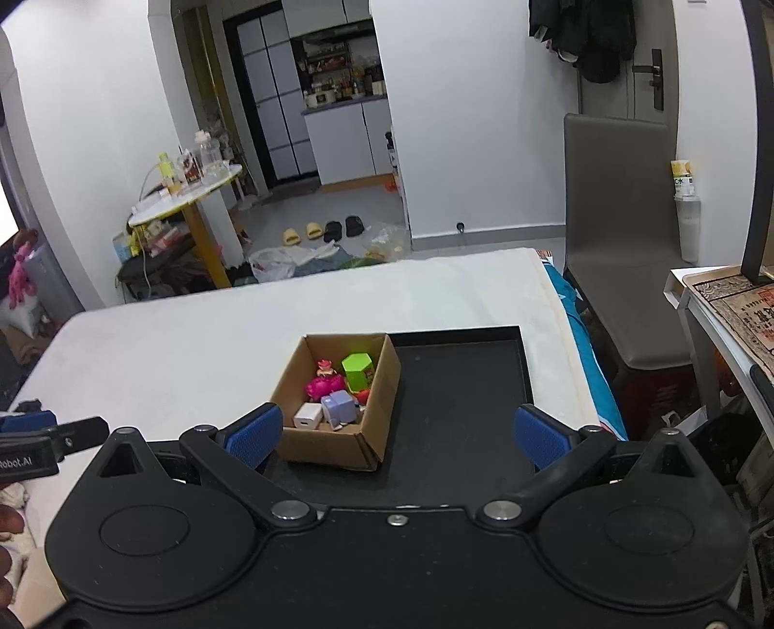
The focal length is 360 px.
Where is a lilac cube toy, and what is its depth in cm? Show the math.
Pixel: (339, 411)
Endpoints: (333, 392), (345, 423)
Size in the image = sqrt((345 - 333)^2 + (423 - 392)^2) = 33 px
Real size ≈ 5.2 cm
Distance from the camera = focal length * real size / size in the image = 360 * 5.2 / 33 = 56.7 cm
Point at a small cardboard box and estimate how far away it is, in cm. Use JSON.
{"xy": [356, 446], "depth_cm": 42.9}
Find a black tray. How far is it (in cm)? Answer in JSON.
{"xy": [453, 451], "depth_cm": 49.3}
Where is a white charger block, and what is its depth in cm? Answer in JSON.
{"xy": [307, 418], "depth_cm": 53.7}
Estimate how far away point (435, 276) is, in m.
0.850
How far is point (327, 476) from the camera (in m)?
0.490
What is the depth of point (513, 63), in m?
1.250
